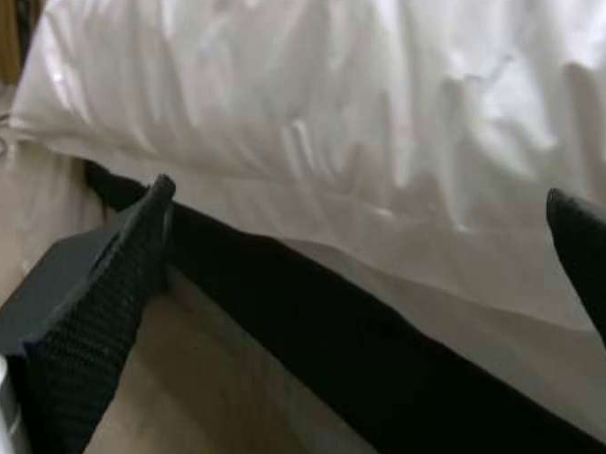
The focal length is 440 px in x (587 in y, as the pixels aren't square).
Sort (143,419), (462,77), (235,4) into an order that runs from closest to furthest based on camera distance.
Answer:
1. (462,77)
2. (235,4)
3. (143,419)

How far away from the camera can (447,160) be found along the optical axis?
0.26 meters

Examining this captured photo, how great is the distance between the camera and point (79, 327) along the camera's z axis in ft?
0.28

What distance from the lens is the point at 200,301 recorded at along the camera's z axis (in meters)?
0.90

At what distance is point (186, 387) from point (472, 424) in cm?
51.9

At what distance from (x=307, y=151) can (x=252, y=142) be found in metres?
0.07

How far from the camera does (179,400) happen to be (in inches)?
29.29

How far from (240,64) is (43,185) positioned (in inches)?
25.39

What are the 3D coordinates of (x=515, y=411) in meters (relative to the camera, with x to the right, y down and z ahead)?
(0.172, 0.112, 0.350)

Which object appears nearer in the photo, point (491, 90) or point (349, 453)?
point (491, 90)

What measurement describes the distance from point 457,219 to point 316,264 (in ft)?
0.78

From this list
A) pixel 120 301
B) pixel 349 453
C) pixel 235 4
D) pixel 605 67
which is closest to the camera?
pixel 120 301

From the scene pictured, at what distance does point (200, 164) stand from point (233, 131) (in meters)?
0.07

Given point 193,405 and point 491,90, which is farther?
point 193,405

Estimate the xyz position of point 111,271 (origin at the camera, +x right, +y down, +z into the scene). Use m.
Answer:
(-0.040, 0.007, 0.094)

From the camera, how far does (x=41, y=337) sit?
0.07 m

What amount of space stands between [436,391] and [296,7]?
0.932 feet

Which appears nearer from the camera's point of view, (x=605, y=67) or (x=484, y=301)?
(x=605, y=67)

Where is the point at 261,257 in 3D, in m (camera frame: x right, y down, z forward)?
(-0.051, 0.029, 0.561)

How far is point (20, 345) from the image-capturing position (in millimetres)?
74

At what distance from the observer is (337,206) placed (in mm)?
356

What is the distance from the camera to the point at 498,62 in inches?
8.83

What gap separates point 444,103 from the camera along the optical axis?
255mm
